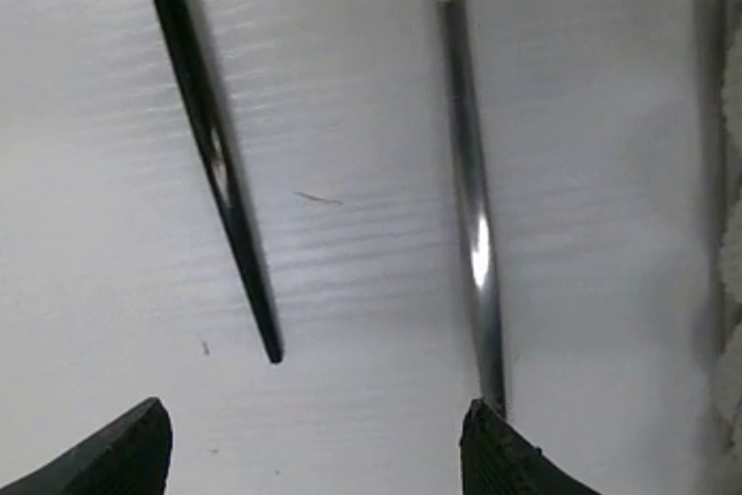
From the viewpoint of this photo, the thin silver knife @ <468, 161> is 20.0 cm away.
Seen from the wrist camera, the thin silver knife @ <468, 161> is offset from the fingertips by 3.5 cm right.
